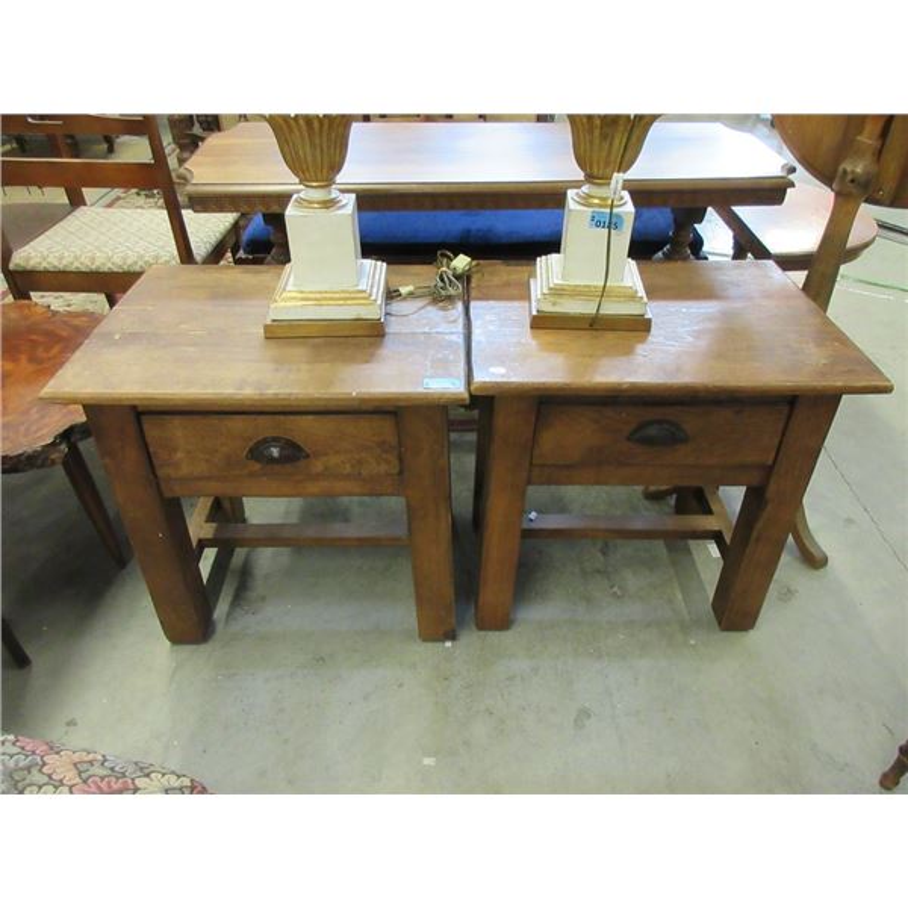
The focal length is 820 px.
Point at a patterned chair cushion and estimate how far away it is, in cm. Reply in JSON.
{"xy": [118, 241], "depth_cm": 182.3}
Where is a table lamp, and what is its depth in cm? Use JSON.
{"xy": [323, 239], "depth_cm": 116.2}
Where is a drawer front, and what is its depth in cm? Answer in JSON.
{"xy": [657, 435], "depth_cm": 118.5}
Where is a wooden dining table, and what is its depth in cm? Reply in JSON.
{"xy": [494, 171], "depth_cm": 145.7}
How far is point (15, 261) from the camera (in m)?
1.751
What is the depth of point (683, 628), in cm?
150.3
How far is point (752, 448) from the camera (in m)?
1.215
